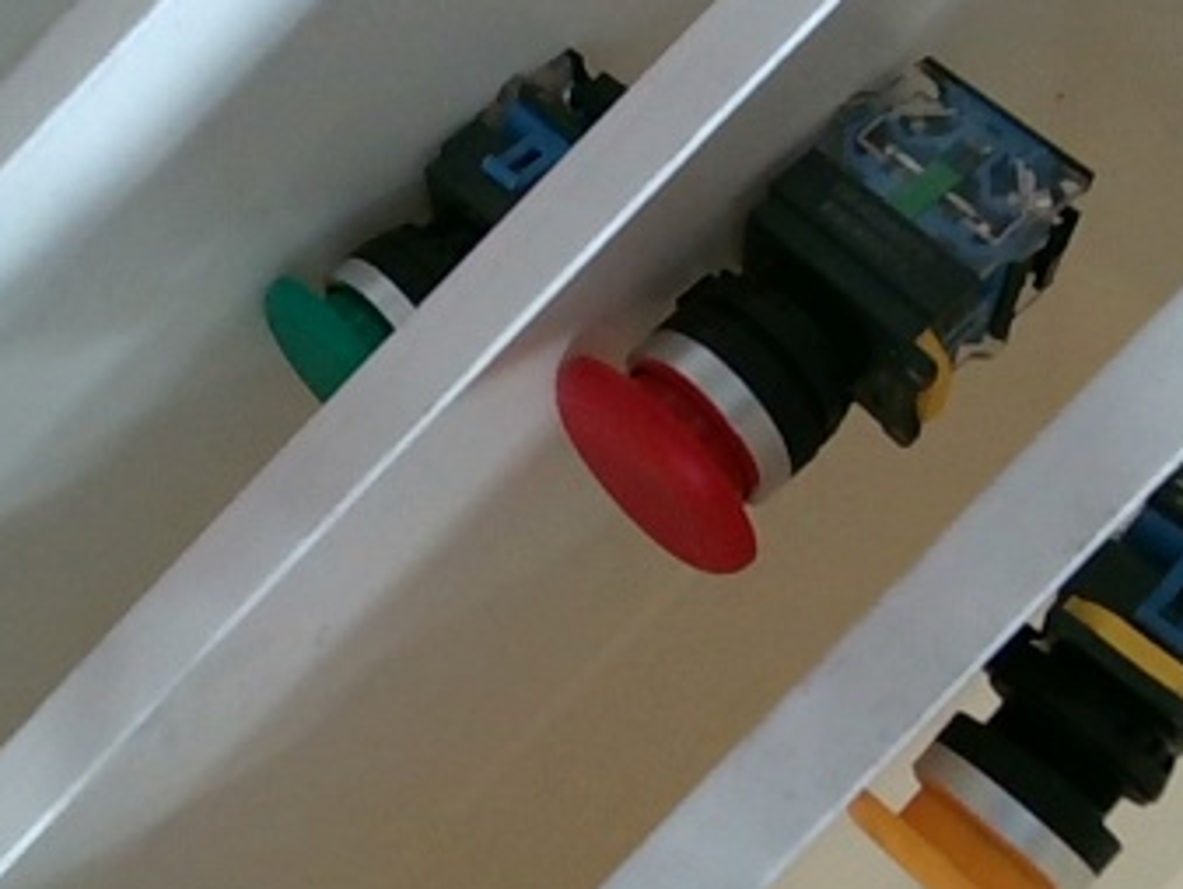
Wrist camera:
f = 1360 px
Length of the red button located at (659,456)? ~39 millimeters
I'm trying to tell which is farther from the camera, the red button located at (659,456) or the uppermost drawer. the red button
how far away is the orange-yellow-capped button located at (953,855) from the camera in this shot ~185 millimeters
